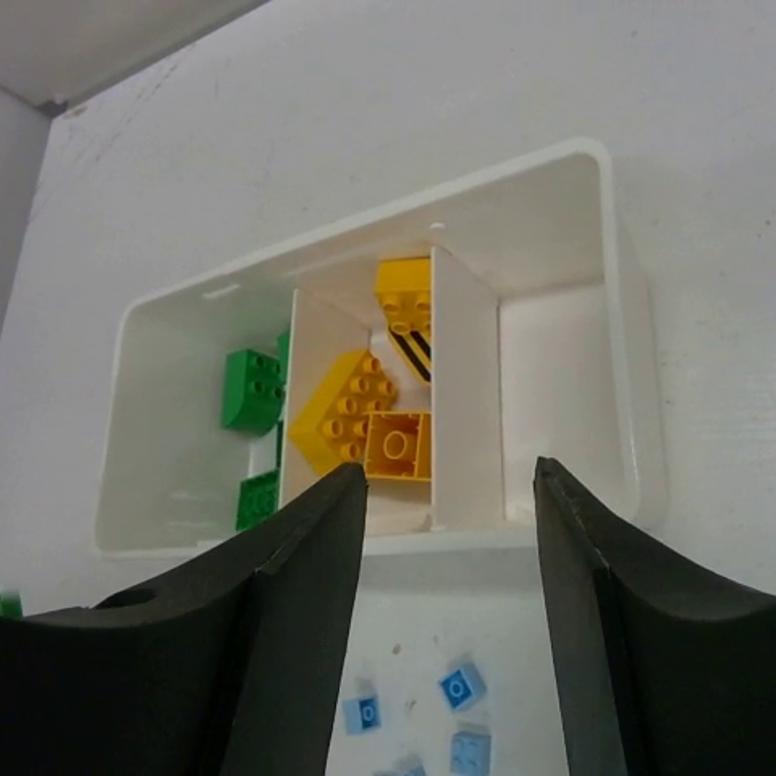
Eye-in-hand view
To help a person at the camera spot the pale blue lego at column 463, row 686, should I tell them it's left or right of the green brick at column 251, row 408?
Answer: Right
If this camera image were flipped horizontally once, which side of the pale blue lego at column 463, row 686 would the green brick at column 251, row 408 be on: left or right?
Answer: Right
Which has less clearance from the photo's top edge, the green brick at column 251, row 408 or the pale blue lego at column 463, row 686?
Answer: The green brick
